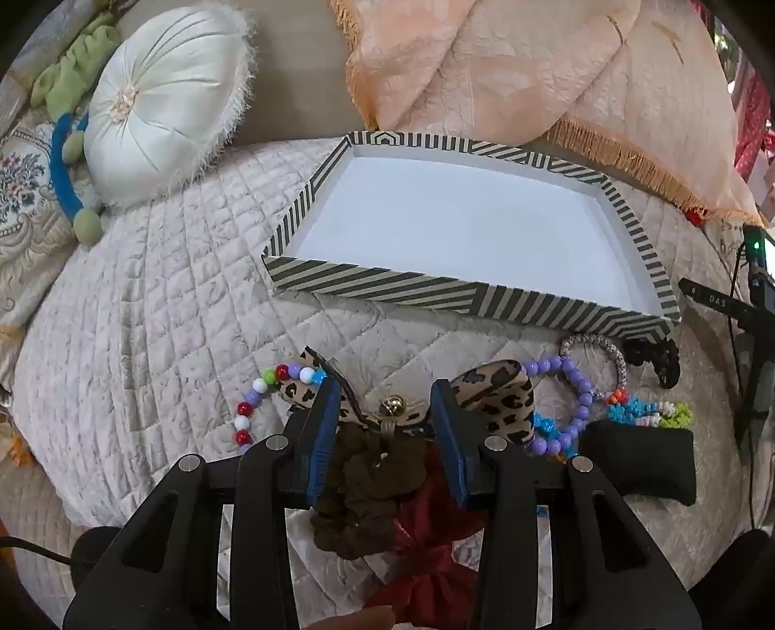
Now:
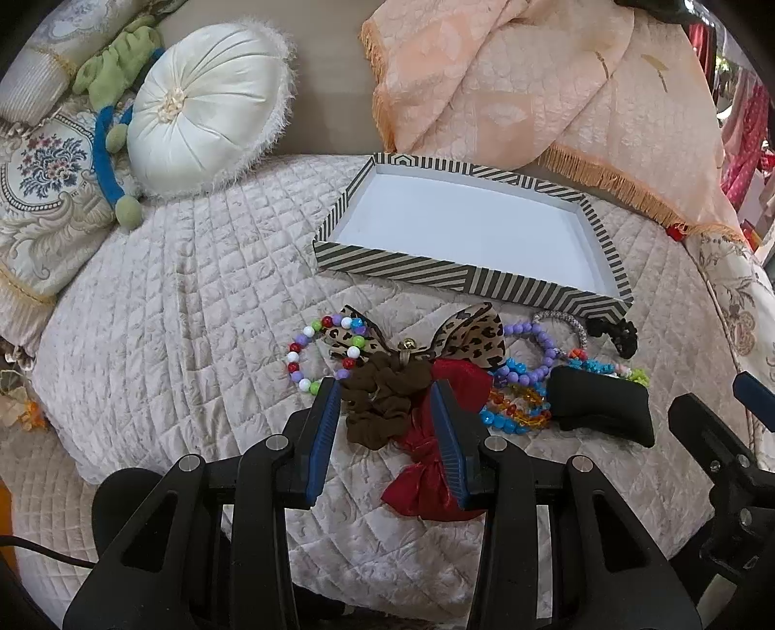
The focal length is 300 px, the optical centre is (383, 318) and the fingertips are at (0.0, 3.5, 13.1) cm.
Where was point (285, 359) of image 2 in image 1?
[234, 424]
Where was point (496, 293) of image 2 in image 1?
[515, 315]
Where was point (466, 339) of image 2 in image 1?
[478, 406]
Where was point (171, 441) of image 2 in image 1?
[128, 509]
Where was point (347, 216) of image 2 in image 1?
[313, 215]
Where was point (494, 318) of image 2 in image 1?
[521, 385]
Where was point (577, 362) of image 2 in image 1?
[618, 410]
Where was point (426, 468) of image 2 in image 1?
[419, 581]
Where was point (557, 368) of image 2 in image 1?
[595, 423]
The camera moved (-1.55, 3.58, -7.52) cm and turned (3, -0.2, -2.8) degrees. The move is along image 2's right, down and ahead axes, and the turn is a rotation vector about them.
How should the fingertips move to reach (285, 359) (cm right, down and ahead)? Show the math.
Match in image 1: (234, 424)
Lens distortion: too large to triangulate
Estimated depth ≈ 23.7 cm
Right of the camera ≈ -8.1 cm
Down from the camera ≈ 3.4 cm
Offset = (right, down, depth) − fingertips = (-8.1, 3.4, 23.7) − (0.0, 3.5, 13.1) = (-8.1, -0.1, 10.6) cm
Between the fingers? no
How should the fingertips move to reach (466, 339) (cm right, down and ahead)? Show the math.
Match in image 1: (478, 406)
Lens distortion: small
Corrected for the turn = (478, 406) rotated by (-3, 0.2, 2.8) degrees = (476, 428)
Parallax in y = 428 − 339 = 89 px
Pixels from centre = 428 − 318 = 110 px
Depth = (focal length × move down − pixels from centre × move ahead) / parallax = (300 × 3.58 − 110 × (-7.52)) / 89 = (1074 − (-827.2)) / 89 = 1901.2 / 89 = 21.4 cm
Right of the camera ≈ 6.1 cm
Down from the camera ≈ 1.6 cm
Offset = (right, down, depth) − fingertips = (6.1, 1.6, 21.4) − (0.0, 3.5, 13.1) = (6.1, -1.9, 8.3) cm
Between the fingers? no
